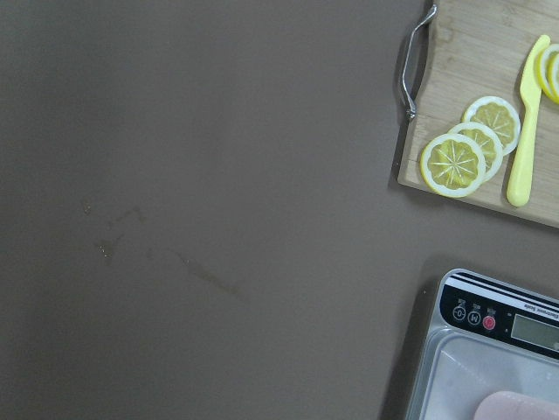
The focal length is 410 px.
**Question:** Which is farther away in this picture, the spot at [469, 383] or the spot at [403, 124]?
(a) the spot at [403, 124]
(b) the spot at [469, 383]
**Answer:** a

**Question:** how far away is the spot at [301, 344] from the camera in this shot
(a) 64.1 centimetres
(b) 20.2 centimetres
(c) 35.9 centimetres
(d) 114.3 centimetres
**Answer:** c

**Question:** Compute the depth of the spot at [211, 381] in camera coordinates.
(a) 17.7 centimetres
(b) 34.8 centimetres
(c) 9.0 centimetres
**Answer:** b

